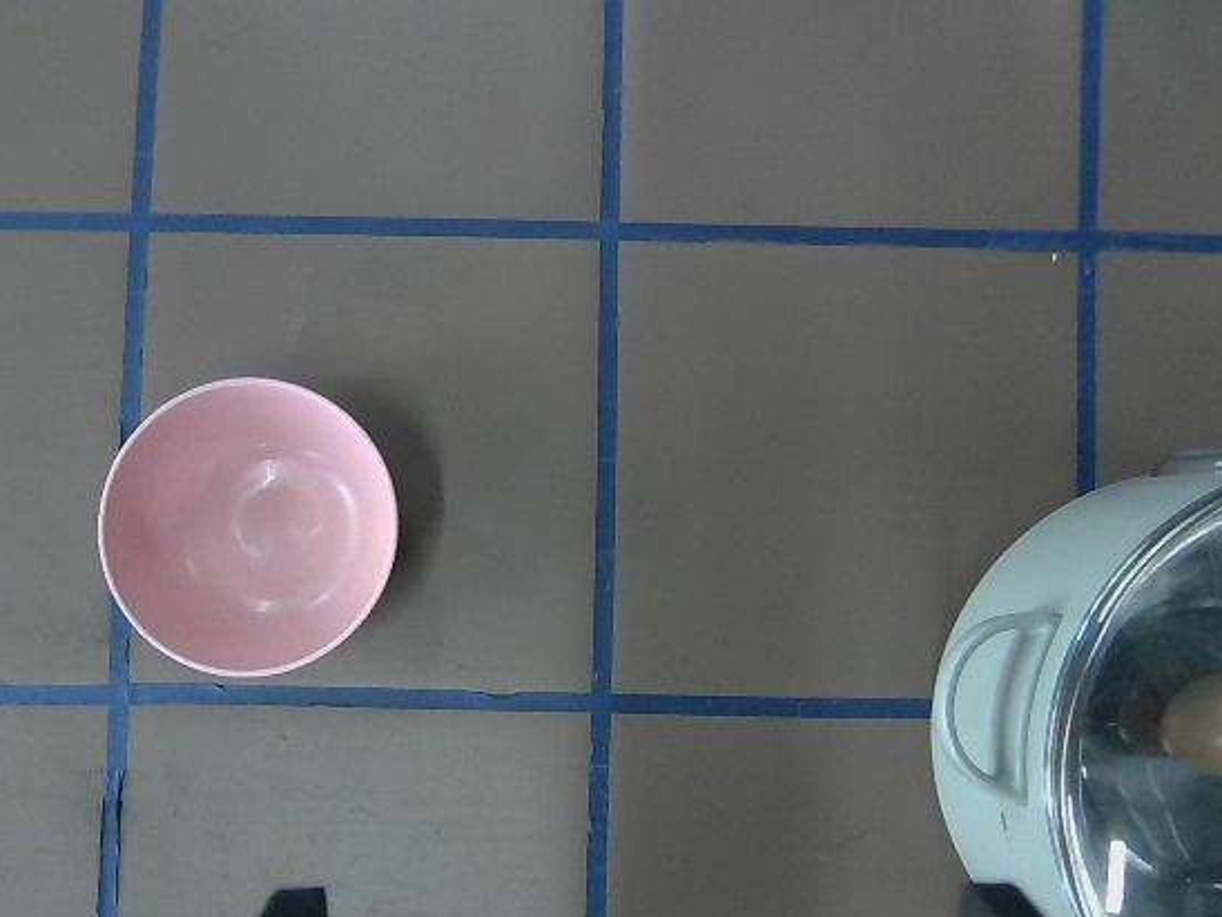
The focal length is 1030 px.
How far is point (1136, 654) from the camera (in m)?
0.467
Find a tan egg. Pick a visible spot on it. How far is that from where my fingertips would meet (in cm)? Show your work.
Where the fingertips would meet: pixel (636, 909), depth ≈ 16.0 cm
Tan egg: pixel (1211, 724), depth ≈ 43.6 cm
Ahead = object depth − fingertip depth = 43.6 − 16.0 = 27.6 cm
Right of the fingertips ≈ 26.4 cm
Down from the fingertips ≈ 2.2 cm
Distance = √(ahead² + right² + down²) = √(27.6² + 26.4² + 2.2²) = 38.3 cm
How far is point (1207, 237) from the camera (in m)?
0.523
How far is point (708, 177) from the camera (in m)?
0.527
